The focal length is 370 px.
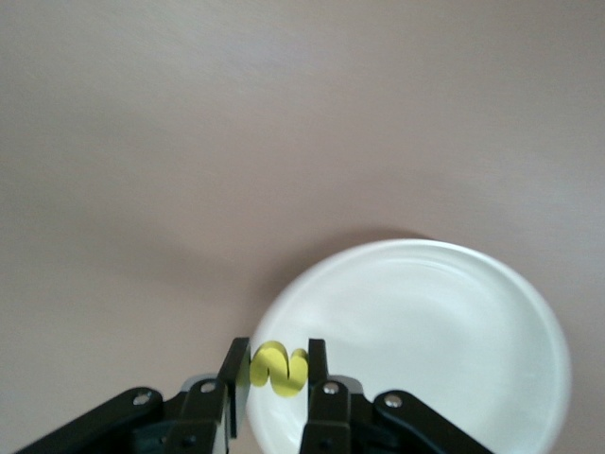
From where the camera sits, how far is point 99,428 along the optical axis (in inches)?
3.85

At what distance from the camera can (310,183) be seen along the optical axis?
234 millimetres

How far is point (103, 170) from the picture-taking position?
0.235 m

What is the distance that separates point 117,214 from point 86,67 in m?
0.093

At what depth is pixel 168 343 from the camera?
25.5 cm

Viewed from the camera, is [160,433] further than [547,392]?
No

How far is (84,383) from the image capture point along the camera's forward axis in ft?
0.859

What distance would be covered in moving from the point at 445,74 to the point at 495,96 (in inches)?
1.35

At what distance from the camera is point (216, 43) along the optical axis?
22.1 cm

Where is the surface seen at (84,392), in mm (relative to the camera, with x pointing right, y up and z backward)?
(-160, -119, -263)

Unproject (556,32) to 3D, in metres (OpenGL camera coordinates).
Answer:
(0.150, 0.117, -0.216)

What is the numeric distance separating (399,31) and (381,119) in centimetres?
5.2

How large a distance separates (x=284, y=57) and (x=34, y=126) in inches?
6.50

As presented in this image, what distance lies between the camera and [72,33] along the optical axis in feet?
0.727

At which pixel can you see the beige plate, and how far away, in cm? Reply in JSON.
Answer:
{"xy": [426, 311], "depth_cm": 23.9}

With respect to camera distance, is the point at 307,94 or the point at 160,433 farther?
the point at 307,94

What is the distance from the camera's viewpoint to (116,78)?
0.226 m

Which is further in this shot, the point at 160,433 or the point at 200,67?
the point at 200,67
